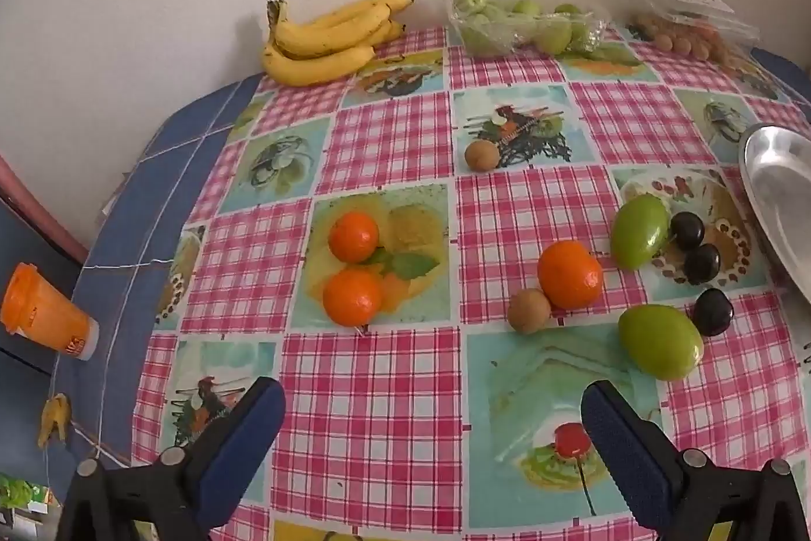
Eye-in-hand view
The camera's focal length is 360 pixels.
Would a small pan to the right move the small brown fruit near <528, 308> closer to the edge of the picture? no
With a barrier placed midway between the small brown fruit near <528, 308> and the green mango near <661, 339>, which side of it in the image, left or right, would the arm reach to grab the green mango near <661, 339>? right
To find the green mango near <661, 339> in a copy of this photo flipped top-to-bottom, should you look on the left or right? right
